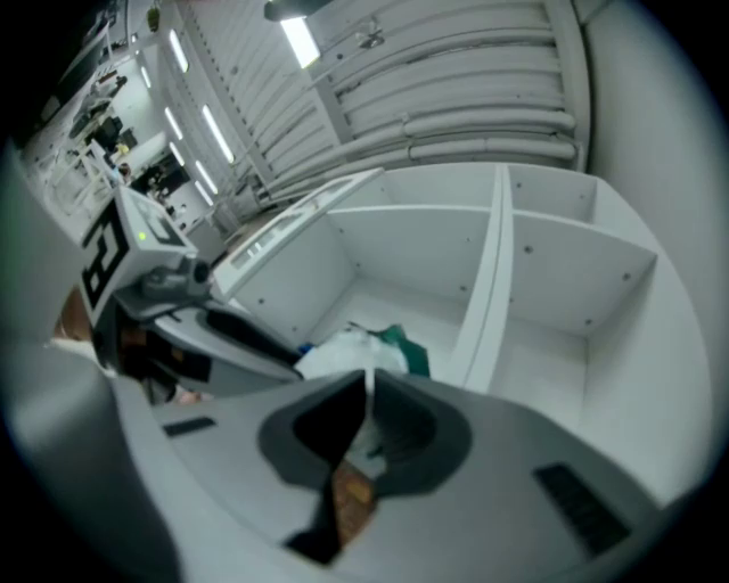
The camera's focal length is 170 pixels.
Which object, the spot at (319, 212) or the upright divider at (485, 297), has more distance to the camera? the spot at (319, 212)
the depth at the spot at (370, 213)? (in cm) about 34.3 cm
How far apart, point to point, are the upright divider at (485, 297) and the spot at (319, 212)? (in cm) about 41.3 cm
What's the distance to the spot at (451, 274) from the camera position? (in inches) about 13.4 in
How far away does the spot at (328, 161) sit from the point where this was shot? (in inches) about 52.8 in
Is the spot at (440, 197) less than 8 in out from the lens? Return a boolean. false
